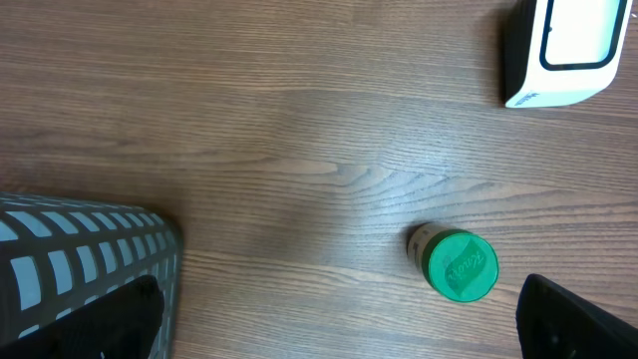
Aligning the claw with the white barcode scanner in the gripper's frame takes 23.5 cm to the right and 6.3 cm up.
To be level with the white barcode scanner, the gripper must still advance 27.0 cm.
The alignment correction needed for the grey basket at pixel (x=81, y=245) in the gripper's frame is 14.9 cm to the left and 5.3 cm down.
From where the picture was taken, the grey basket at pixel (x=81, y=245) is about 20.0 cm away.
